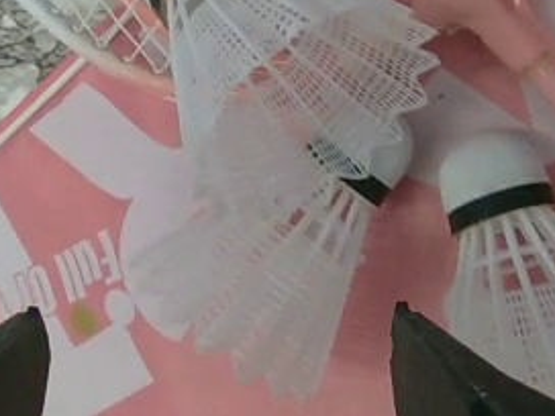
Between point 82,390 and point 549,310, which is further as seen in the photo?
point 82,390

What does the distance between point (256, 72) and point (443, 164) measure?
0.180ft

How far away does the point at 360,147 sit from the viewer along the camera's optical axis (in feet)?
0.668

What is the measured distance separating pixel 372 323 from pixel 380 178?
0.051m

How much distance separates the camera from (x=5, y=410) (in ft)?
0.394

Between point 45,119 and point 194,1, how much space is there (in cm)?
11.0

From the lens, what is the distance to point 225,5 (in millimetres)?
185

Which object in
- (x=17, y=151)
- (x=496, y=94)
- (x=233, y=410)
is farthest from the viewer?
(x=17, y=151)

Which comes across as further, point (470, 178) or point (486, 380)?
point (470, 178)

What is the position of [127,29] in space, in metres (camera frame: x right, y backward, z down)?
(-0.049, -0.262, -0.058)

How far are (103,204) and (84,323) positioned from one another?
45mm

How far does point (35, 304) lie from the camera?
0.973 feet

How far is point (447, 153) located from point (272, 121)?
47mm

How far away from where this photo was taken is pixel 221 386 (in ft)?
0.868

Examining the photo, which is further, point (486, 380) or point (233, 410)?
point (233, 410)

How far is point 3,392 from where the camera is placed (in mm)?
119

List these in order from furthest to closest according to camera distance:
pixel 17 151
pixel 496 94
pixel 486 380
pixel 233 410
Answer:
pixel 17 151, pixel 233 410, pixel 496 94, pixel 486 380

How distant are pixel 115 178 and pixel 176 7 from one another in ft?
0.288

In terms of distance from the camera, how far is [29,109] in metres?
0.286

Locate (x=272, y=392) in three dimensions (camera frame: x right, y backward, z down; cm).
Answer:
(-0.2, -23.6, 5.5)

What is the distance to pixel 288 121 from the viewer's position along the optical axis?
196mm

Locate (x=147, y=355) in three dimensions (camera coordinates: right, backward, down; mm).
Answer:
(-45, -275, 51)

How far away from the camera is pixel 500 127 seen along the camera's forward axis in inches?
8.43
